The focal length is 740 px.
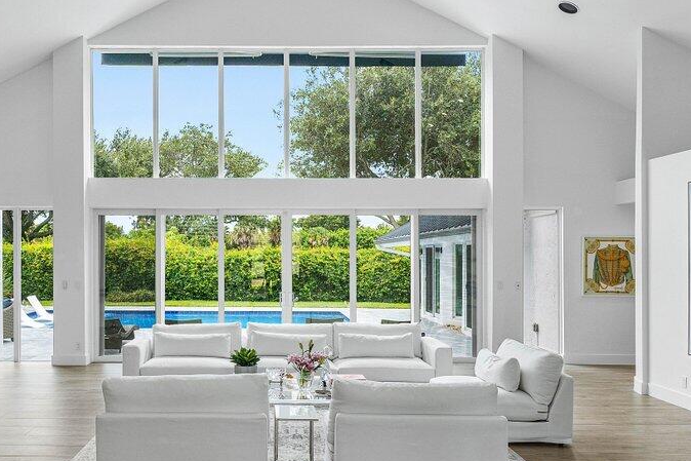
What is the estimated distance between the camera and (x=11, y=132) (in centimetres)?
1001

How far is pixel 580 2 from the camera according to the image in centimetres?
840

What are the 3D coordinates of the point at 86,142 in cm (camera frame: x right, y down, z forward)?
(-354, -120, 984)

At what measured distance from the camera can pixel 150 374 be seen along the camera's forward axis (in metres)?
6.92

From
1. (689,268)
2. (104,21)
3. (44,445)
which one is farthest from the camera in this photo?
(104,21)

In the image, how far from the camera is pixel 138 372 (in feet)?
22.9

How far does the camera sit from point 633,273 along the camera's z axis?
10.7 meters

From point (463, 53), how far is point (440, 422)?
7305mm

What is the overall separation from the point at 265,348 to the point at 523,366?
2881mm

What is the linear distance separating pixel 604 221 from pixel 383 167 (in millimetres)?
3099

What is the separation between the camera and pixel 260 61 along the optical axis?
10.4 meters

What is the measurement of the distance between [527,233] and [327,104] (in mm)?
3607

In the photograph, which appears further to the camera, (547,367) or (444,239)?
(444,239)

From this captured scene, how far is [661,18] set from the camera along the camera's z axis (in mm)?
8144

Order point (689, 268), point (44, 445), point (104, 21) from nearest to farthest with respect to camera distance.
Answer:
point (44, 445), point (689, 268), point (104, 21)

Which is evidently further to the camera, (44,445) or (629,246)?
(629,246)

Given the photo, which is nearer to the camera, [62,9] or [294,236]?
[62,9]

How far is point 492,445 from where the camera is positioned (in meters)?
4.38

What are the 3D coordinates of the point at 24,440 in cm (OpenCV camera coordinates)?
(-260, 170, 570)

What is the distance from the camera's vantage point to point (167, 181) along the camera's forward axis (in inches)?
394

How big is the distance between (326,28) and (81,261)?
14.9 ft

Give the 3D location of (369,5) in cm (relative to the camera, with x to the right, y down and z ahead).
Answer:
(30, -303, 1022)

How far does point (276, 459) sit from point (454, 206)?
6022mm
